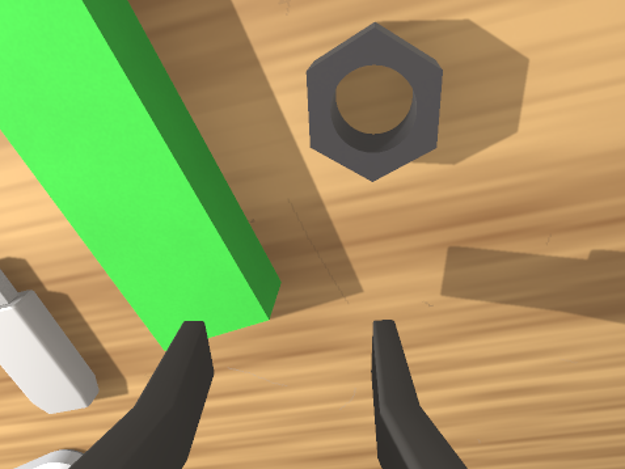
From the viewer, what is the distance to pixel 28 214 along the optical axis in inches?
5.18

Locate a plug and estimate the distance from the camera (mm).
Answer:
(25, 339), 141 mm

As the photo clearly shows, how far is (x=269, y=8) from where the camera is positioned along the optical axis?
0.10 meters

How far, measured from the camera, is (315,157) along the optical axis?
11.5cm

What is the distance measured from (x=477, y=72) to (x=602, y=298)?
0.07 metres

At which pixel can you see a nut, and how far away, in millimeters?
[387, 144], 101 millimeters

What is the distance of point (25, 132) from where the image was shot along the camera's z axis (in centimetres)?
10.2

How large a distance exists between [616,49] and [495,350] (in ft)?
0.27

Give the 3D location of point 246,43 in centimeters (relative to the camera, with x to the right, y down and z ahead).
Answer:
(-1.4, -4.0, 10.5)

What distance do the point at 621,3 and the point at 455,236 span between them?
5.9 centimetres

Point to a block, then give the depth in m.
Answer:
(105,132), 0.100 m

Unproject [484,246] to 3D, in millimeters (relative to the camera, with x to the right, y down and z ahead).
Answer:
(44, 3, 120)

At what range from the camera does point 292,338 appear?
0.14 meters

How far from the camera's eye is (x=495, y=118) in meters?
0.10

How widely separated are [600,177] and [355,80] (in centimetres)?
6.1

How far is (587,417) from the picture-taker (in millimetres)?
142

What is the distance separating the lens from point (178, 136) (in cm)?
10.5
